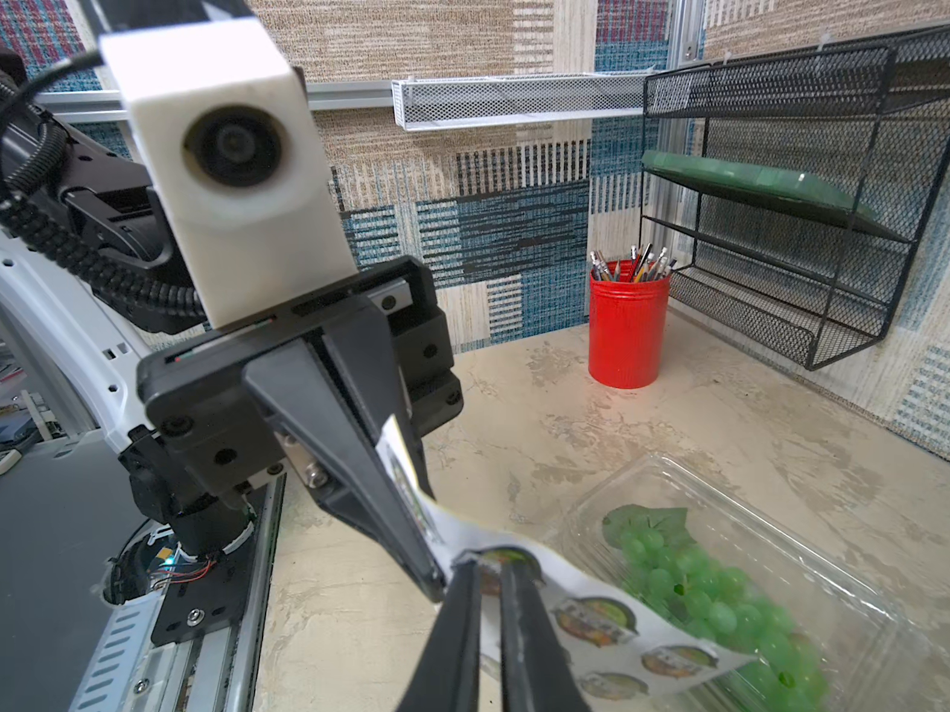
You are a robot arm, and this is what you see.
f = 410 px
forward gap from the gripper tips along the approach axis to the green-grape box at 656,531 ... 18.4 centimetres
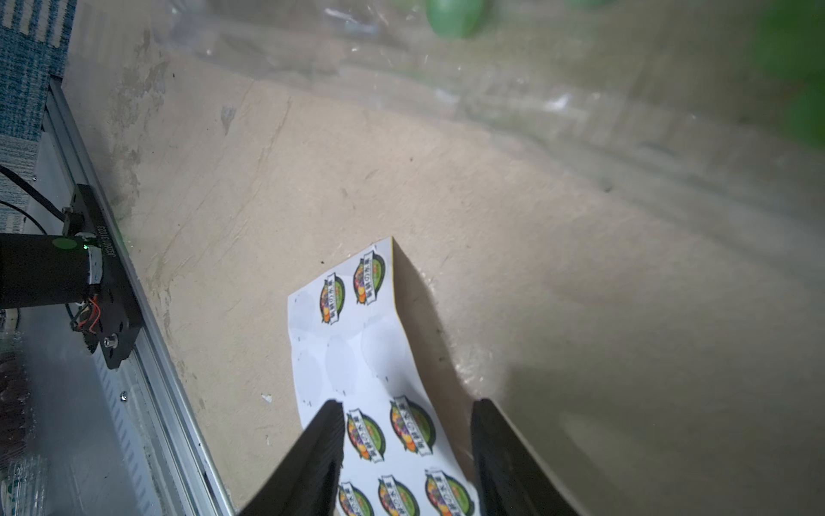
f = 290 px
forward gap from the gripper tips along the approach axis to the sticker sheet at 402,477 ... 0.7 centimetres
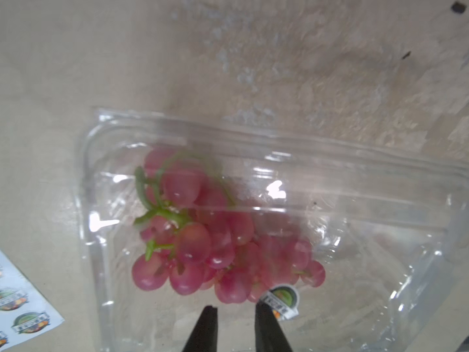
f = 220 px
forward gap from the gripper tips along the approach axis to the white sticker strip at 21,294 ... 5.1 centimetres
